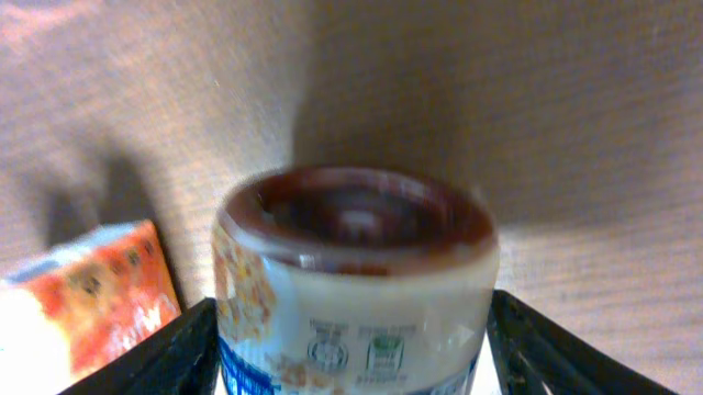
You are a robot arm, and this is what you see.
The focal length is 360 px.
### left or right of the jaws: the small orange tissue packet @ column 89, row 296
Looks like left.

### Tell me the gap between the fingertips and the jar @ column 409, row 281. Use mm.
About 37mm.

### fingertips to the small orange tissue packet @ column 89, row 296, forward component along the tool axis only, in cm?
1.3cm from the fingertips.

